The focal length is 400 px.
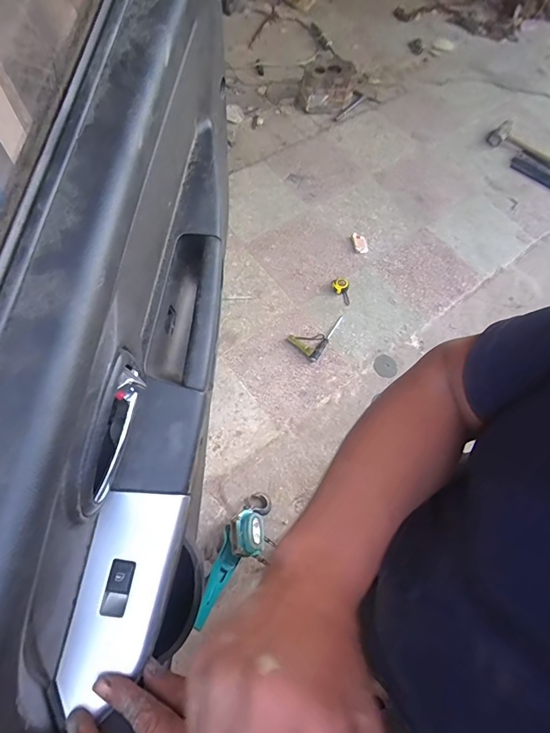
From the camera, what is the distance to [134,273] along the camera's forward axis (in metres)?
0.347

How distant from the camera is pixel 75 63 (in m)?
0.309

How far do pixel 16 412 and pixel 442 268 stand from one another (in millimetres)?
1854

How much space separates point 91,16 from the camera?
0.321 meters

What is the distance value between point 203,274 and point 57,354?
221mm

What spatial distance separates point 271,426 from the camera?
1480 millimetres

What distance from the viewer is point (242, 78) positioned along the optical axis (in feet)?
7.267

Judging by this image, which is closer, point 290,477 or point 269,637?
point 269,637

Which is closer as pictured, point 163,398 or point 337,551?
point 337,551

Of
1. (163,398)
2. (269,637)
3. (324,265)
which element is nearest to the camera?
(269,637)

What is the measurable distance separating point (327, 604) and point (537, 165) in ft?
8.412

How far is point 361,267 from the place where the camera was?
1.777 m

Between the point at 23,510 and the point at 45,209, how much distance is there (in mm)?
198

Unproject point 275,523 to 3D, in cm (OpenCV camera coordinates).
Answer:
(0.3, 52.5, 134.4)

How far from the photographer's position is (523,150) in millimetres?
2135

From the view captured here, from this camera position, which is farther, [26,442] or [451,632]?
[451,632]

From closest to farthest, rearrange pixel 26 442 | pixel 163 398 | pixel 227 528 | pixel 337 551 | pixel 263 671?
pixel 263 671
pixel 26 442
pixel 337 551
pixel 163 398
pixel 227 528

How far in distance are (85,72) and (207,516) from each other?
1.281 m

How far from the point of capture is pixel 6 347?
25.4 centimetres

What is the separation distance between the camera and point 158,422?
0.393 m

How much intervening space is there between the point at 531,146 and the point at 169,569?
2.666 m

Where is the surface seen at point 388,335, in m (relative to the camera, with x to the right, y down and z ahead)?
(0.468, -0.126, 1.654)

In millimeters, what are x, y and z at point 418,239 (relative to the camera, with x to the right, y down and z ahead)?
(662, -585, 1851)
